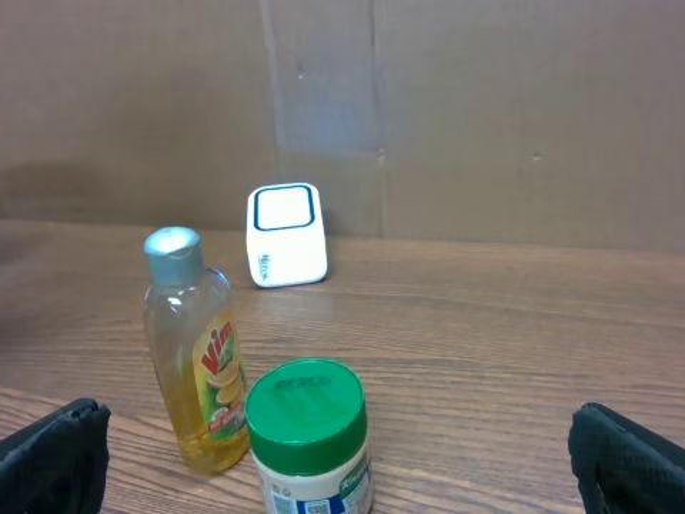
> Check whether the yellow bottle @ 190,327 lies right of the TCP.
No.
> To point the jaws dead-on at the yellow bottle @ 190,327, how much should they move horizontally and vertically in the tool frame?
9.4 centimeters to the left, 7.9 centimeters down.
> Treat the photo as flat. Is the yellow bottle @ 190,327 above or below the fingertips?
Above.
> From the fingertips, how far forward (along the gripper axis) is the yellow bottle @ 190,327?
15.4 centimeters.
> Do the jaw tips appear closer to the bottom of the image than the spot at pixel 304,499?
No.
